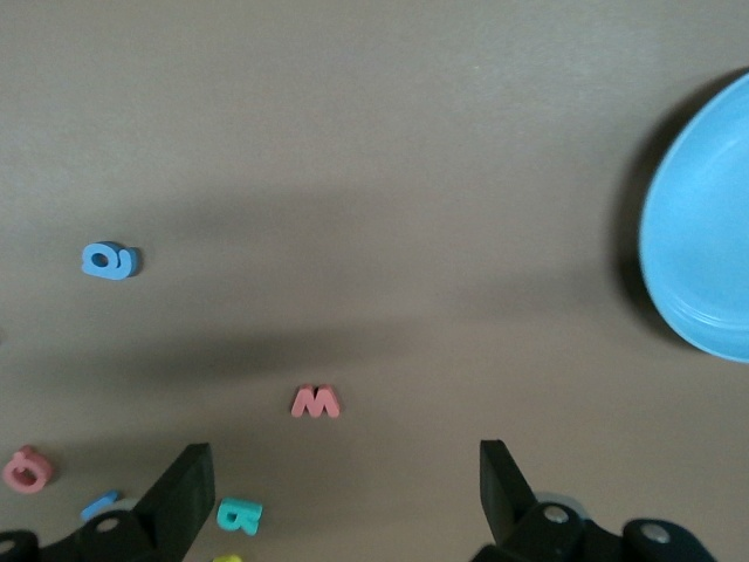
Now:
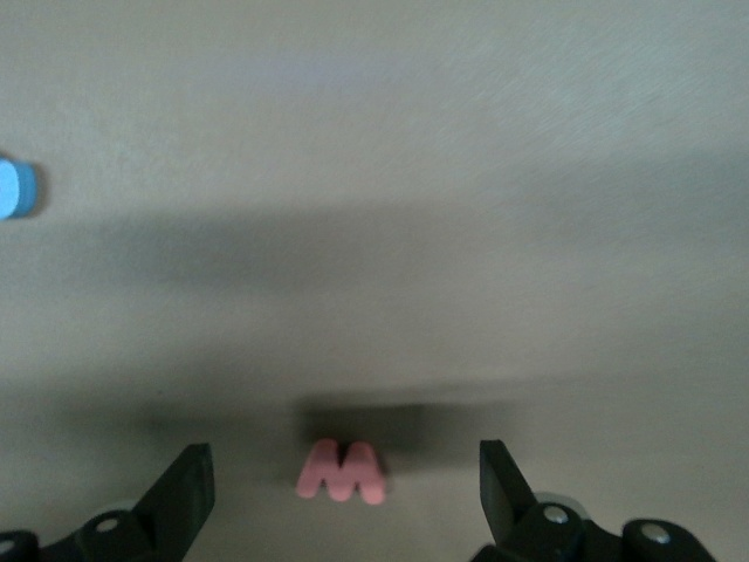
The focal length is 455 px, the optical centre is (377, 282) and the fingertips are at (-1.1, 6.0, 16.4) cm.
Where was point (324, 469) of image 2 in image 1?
[306, 400]
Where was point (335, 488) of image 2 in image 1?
[313, 411]
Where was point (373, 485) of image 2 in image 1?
[333, 406]
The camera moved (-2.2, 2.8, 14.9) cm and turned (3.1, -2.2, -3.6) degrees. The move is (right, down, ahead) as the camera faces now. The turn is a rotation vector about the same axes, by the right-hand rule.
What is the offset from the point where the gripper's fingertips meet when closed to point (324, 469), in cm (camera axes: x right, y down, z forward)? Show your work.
In image 1: (306, 400)
Lens distortion: small
With the camera's turn undone = (306, 400) rotated by (-3.1, 2.2, 3.6) degrees = (315, 422)
Disparity in y = 422 - 469 = -47 px
Pixels from centre = 422 - 282 = 140 px
Depth = (focal length * move down - pixels from centre * move ahead) / disparity = (455 * 2.8 - 140 * 14.9) / (-47) = (1274 - 2086) / (-47) = -812 / (-47) = 17.3 cm
Right of the camera = (x - centre x) * depth / focal length = (324 - 377) * 17.3 / 455 = -2.0 cm
Down from the camera = (y - centre y) * depth / focal length = (469 - 282) * 17.3 / 455 = 7.1 cm
Offset = (right, down, depth) - fingertips = (-2.0, 7.1, 17.3) - (-1.1, 6.0, 16.4) = (-0.9, 1.1, 0.9) cm
Between the fingers? maybe
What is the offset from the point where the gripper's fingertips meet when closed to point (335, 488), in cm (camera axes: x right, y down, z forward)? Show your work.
In image 1: (313, 411)
Lens distortion: small
With the camera's turn undone = (313, 411) rotated by (-3.1, 2.2, 3.6) degrees = (321, 433)
Disparity in y = 433 - 488 = -55 px
Pixels from centre = 433 - 282 = 151 px
Depth = (focal length * move down - pixels from centre * move ahead) / disparity = (455 * 2.8 - 151 * 14.9) / (-55) = (1274 - 2249.9) / (-55) = -975.9 / (-55) = 17.7 cm
Right of the camera = (x - centre x) * depth / focal length = (335 - 377) * 17.7 / 455 = -1.6 cm
Down from the camera = (y - centre y) * depth / focal length = (488 - 282) * 17.7 / 455 = 8.0 cm
Offset = (right, down, depth) - fingertips = (-1.6, 8.0, 17.7) - (-1.1, 6.0, 16.4) = (-0.5, 2.0, 1.3) cm
Between the fingers? no
